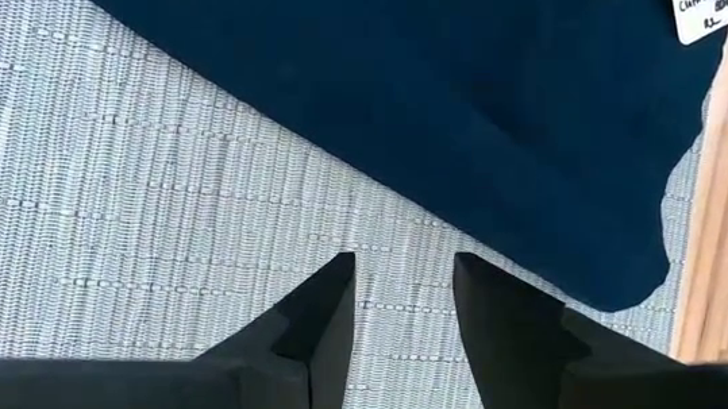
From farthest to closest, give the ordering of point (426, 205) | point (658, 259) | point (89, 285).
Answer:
point (658, 259), point (426, 205), point (89, 285)

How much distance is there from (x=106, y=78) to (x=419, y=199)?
0.422 ft

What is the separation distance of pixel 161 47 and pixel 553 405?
0.17 meters

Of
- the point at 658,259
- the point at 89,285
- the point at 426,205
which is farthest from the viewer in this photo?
the point at 658,259

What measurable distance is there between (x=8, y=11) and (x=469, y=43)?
17.6 cm

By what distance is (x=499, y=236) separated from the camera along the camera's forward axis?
0.20m

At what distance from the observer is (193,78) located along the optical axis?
0.17 metres

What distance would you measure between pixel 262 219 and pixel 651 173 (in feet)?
0.65

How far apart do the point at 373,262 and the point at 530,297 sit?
0.11m

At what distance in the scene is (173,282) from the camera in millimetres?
164

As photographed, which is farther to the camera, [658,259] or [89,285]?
[658,259]

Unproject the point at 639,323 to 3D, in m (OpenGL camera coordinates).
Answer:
(0.144, -0.062, -0.226)

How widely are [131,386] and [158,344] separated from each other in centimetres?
14.6

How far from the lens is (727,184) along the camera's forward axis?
9.60 inches

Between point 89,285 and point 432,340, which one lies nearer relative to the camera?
point 89,285

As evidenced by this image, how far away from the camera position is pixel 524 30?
0.20 meters

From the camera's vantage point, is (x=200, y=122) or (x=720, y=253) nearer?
(x=200, y=122)

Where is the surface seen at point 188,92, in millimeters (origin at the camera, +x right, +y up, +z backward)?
(-66, 42, -164)

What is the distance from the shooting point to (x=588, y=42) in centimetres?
21.2

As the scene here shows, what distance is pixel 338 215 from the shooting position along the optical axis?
0.18 meters

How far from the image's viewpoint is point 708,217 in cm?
24.0

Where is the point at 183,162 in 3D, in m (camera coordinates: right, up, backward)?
(-0.068, 0.016, -0.164)

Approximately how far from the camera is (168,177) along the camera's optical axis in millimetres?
163
